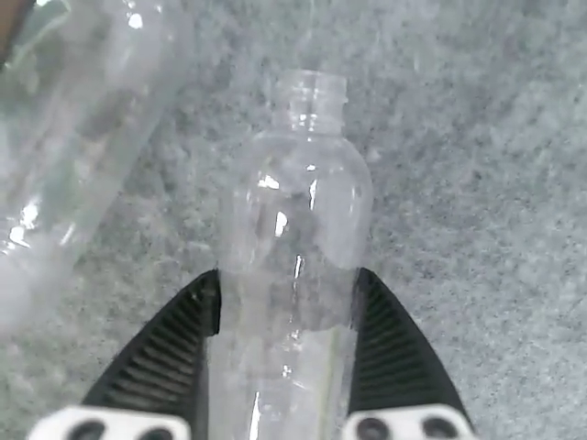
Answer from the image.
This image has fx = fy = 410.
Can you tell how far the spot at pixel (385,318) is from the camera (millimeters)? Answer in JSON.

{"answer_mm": 109}

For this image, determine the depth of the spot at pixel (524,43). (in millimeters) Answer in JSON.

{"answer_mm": 126}

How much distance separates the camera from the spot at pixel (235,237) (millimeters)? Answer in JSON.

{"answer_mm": 128}

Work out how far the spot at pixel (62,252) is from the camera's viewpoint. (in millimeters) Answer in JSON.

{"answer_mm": 130}

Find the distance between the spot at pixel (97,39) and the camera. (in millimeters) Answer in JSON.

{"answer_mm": 113}

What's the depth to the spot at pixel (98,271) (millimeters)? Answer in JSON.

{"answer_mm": 133}

